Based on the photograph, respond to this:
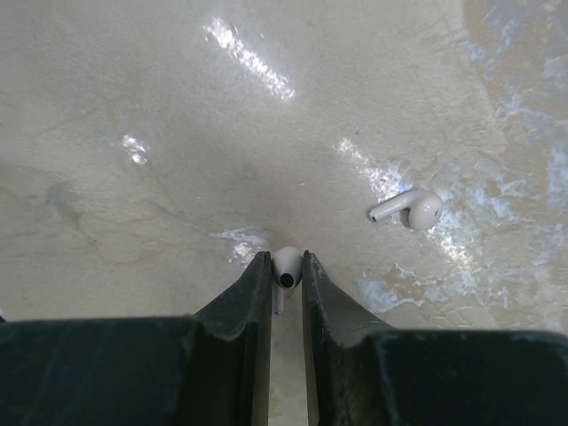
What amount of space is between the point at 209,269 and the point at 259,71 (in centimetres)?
9.7

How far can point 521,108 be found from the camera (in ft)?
0.515

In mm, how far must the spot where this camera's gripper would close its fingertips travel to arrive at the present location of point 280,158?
49

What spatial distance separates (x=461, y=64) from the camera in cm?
15.6

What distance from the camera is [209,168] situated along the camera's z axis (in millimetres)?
167

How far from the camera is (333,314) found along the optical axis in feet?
0.266

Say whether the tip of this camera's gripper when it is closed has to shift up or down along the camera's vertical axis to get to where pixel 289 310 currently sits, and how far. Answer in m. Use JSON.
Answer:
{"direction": "down", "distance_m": 0.027}

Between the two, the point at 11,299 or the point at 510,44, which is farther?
the point at 11,299

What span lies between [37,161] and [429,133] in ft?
0.621

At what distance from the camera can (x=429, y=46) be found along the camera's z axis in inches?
6.16

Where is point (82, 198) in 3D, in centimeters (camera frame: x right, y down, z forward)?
(-10.3, -1.0, 17.1)

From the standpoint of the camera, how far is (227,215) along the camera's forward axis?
168 millimetres

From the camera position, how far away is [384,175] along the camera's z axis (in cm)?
16.3

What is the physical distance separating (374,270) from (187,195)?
96 millimetres

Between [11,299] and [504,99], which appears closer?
[504,99]

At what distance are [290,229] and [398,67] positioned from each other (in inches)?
3.53

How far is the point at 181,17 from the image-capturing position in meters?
0.161

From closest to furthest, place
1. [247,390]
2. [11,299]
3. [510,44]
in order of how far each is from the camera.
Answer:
[247,390] < [510,44] < [11,299]

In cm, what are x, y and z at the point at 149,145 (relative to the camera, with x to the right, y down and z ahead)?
(-6.8, -3.5, 16.7)

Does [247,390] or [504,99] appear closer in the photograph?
[247,390]

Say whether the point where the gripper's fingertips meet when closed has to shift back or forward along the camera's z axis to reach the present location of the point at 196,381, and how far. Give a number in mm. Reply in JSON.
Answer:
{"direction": "back", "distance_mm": 109}

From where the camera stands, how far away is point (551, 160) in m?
0.158

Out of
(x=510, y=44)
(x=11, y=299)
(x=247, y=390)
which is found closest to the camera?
(x=247, y=390)

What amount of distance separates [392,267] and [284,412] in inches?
3.62

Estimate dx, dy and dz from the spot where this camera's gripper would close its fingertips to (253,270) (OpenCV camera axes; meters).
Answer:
(-0.011, 0.000, -0.031)

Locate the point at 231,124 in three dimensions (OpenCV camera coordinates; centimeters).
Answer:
(-2.8, -4.4, 16.4)

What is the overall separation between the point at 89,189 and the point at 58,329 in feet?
0.520
